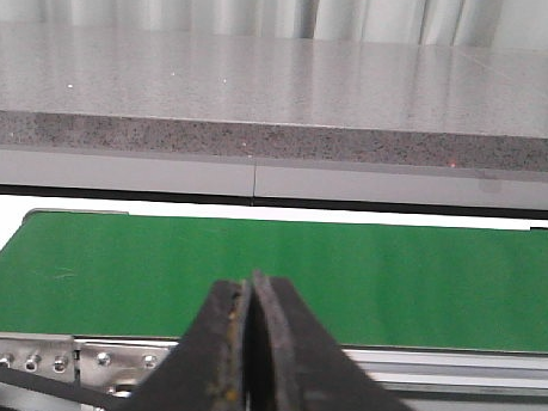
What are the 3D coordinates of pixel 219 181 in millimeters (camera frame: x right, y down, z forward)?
(-60, -27, 636)

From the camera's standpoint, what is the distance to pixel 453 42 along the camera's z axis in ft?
3.407

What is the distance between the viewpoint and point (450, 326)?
34.1 centimetres

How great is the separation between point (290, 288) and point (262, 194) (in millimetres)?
534

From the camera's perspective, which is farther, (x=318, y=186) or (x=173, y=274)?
(x=318, y=186)

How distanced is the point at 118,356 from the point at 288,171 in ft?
1.166

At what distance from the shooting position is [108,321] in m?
0.324

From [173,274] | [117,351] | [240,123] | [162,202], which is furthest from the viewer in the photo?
[162,202]

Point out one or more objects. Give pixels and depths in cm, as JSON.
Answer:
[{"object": "green belt", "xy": [318, 282], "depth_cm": 37.6}]

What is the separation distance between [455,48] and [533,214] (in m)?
0.487

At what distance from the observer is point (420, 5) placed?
101.6 cm

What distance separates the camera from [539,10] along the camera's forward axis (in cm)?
102.2

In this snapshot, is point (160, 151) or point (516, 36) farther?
point (516, 36)

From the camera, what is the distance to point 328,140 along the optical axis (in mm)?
612

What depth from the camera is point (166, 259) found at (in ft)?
1.281

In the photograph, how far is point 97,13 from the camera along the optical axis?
1006 millimetres

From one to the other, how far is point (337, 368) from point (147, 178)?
0.572m

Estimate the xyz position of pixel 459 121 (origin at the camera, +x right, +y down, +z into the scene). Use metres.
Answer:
(0.203, -0.093, 0.655)
